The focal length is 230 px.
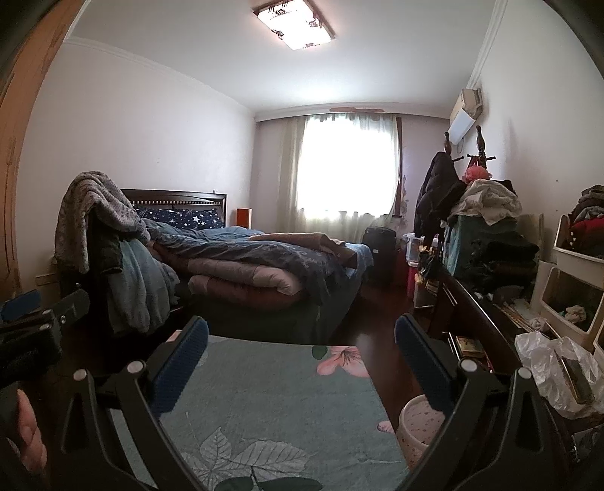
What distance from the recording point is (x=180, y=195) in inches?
98.23

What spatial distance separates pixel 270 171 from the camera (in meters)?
3.653

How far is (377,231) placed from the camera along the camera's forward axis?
2.940 metres

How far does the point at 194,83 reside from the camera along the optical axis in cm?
220.2

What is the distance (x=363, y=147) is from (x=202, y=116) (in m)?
2.319

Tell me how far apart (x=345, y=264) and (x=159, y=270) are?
963mm

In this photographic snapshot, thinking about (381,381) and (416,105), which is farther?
(416,105)

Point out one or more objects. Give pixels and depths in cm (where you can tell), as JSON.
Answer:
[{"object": "dark wooden counter", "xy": [487, 328], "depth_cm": 54.5}, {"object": "crumpled clear plastic bag", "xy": [547, 362]}]

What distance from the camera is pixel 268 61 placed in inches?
77.12

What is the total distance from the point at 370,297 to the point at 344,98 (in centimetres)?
275.9

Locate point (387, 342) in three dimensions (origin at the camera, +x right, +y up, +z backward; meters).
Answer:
(0.650, -0.709, -1.633)

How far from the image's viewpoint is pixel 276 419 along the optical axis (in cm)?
36.9

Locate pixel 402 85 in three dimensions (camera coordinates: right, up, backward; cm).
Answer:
(121.3, 204.4, -214.5)

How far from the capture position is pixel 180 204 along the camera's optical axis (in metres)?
2.512

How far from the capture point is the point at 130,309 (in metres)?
0.668

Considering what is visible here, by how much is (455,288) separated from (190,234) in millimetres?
2132

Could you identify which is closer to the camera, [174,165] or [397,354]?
[397,354]

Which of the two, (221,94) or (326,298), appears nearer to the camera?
(326,298)
